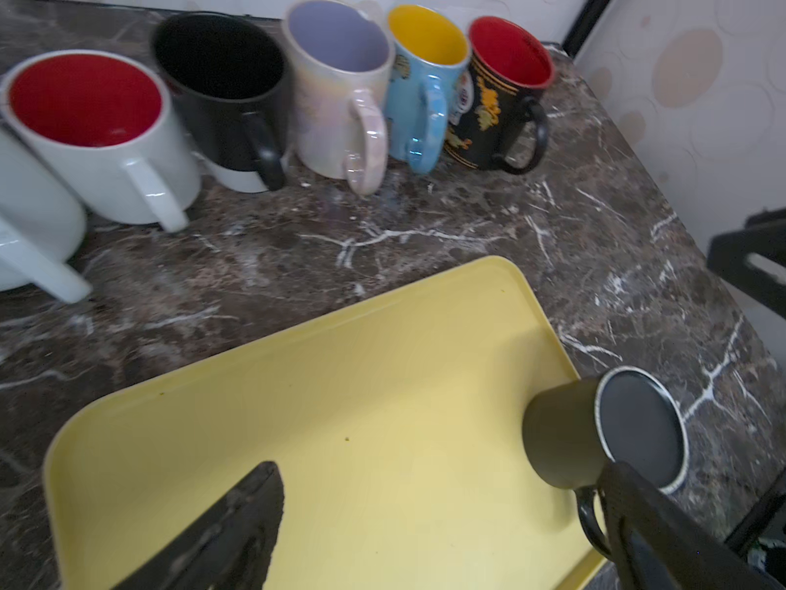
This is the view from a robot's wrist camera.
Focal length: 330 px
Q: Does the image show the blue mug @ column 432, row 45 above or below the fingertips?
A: above
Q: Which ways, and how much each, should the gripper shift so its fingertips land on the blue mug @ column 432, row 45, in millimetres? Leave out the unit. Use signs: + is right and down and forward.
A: -6, -151, 358
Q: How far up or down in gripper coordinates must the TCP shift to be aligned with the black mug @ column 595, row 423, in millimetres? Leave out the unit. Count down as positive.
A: 85
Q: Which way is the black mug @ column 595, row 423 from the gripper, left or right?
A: right
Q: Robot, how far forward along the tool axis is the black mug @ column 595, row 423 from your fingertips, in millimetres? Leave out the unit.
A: 101
